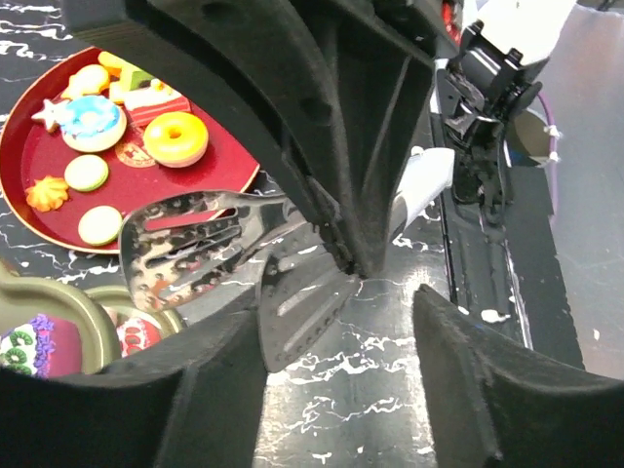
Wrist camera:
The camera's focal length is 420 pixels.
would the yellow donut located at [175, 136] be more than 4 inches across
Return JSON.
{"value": false}
